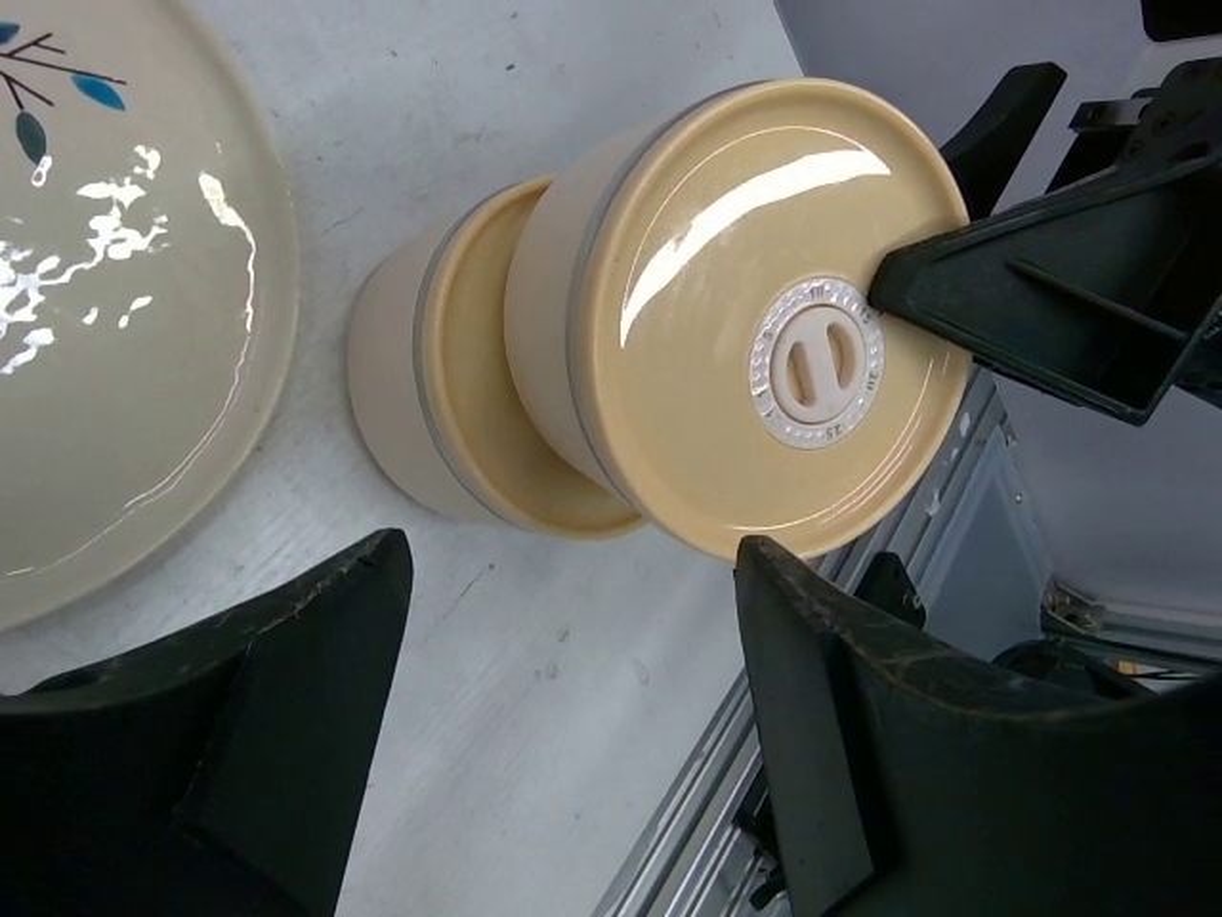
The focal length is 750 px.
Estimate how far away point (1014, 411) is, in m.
0.593
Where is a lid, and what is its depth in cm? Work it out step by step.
Position in the image: (493, 447)
Edges: (469, 217), (554, 533)
Apparent size = sqrt((554 - 469)^2 + (533 - 217)^2) = 327 px
True size: about 9.4 cm
Distance = focal length * true size / apparent size = 750 * 9.4 / 327 = 21.6 cm
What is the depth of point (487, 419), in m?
0.216
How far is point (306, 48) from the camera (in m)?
0.250
